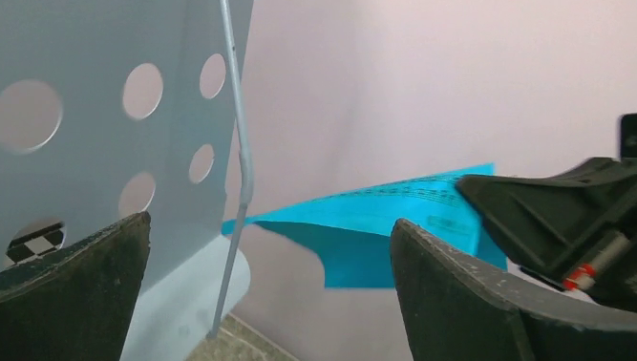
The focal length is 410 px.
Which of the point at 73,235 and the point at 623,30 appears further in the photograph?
the point at 623,30

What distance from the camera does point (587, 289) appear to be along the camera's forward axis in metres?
0.299

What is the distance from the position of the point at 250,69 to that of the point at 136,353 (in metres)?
0.586

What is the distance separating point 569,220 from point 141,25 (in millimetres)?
286

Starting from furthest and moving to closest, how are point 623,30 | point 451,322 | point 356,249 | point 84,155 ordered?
point 623,30, point 356,249, point 84,155, point 451,322

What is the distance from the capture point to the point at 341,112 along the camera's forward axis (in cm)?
66.2

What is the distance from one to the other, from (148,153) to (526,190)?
0.247 m

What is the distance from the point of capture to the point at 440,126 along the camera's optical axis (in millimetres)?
627

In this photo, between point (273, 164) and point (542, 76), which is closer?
point (542, 76)

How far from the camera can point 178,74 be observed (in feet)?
0.499

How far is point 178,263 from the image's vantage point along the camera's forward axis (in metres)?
0.206

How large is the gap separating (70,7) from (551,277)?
0.298 meters

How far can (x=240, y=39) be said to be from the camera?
18.5 centimetres

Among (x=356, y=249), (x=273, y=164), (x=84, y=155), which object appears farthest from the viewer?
(x=273, y=164)

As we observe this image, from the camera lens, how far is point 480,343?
8.4 centimetres

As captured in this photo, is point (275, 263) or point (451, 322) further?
point (275, 263)

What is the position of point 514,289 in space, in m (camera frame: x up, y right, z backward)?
(-0.023, 0.040, -0.089)

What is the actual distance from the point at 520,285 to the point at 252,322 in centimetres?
79.4

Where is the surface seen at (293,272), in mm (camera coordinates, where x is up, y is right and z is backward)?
(-174, -49, -782)

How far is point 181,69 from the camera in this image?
153 millimetres

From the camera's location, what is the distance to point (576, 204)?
0.950 ft

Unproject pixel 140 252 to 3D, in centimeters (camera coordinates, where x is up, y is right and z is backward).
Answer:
(-2.5, -6.1, -13.7)
